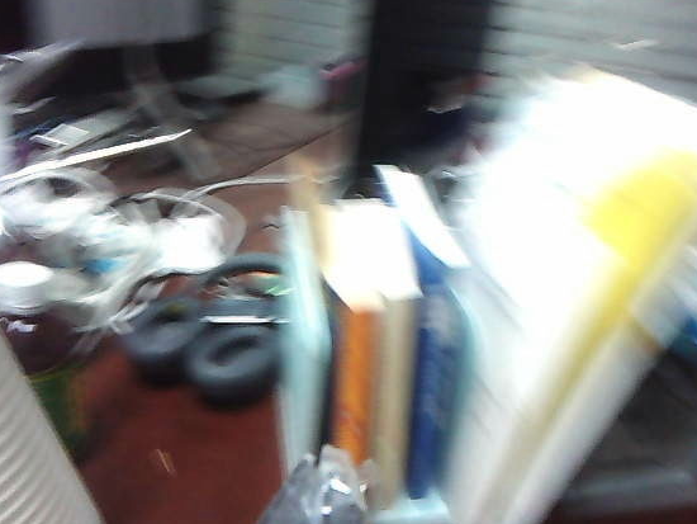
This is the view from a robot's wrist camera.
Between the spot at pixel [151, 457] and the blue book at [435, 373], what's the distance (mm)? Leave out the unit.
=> 264
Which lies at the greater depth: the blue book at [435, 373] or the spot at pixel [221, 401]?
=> spot at pixel [221, 401]
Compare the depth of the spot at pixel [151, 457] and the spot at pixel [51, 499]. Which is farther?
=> spot at pixel [151, 457]
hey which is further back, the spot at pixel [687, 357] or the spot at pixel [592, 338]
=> spot at pixel [687, 357]
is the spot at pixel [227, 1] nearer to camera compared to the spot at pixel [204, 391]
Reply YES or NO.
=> NO.
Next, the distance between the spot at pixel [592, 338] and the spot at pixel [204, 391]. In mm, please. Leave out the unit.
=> 351
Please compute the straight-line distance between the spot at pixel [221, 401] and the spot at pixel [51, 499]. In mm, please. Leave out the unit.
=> 209
